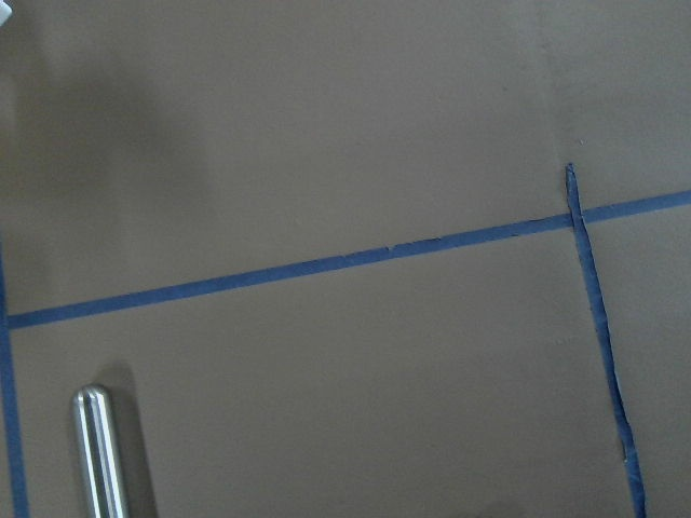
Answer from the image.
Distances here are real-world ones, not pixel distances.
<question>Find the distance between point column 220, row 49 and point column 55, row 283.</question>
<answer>Approx. 201 millimeters.</answer>
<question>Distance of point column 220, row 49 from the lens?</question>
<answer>Approx. 361 millimeters.</answer>
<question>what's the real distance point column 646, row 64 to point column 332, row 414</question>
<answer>Approx. 340 millimeters.</answer>
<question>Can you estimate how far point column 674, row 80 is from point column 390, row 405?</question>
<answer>Approx. 314 millimeters.</answer>
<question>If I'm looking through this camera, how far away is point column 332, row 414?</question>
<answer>Approx. 337 millimeters.</answer>
